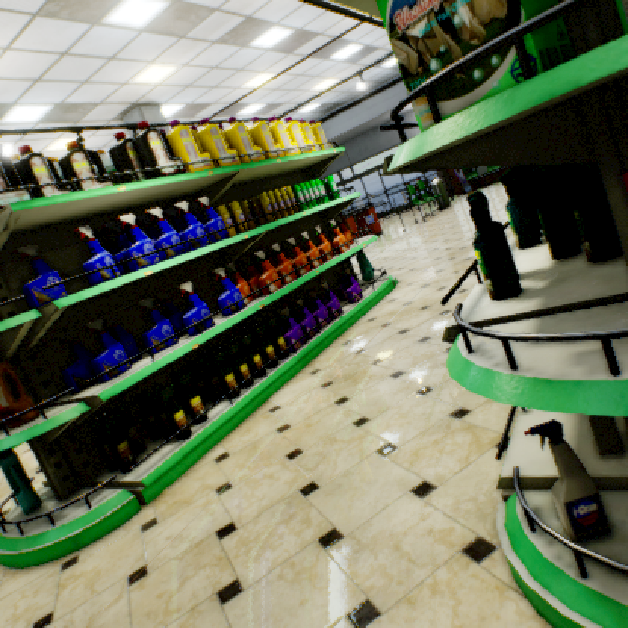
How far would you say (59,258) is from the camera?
3.48m

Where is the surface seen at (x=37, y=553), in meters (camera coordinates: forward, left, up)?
(2.81, 1.55, -1.33)

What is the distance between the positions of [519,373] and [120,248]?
10.3ft

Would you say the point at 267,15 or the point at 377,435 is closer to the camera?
the point at 377,435

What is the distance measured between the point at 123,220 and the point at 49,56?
5.85 m

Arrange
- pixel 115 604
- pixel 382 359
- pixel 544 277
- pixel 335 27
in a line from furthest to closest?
pixel 335 27 → pixel 382 359 → pixel 115 604 → pixel 544 277

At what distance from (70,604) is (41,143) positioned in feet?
36.6

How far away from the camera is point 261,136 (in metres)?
4.76

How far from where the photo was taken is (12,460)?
3.21 m

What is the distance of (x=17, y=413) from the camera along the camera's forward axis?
275 cm

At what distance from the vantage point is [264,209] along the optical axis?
4666 mm

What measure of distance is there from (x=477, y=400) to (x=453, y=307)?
1948mm

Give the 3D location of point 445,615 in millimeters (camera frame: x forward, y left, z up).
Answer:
(1508, -399, -905)

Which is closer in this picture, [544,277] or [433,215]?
[544,277]

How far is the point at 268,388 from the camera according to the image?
13.4 feet

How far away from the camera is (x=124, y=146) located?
3659 mm

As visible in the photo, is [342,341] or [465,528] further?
[342,341]

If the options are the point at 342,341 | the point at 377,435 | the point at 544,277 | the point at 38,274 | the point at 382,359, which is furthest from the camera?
the point at 342,341

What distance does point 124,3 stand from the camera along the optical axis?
21.9 ft

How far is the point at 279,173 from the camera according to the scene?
5670mm

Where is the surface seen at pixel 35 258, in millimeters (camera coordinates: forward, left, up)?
(3109, 1779, 366)

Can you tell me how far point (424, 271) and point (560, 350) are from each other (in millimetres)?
5634

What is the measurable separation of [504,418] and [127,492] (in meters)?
2.22
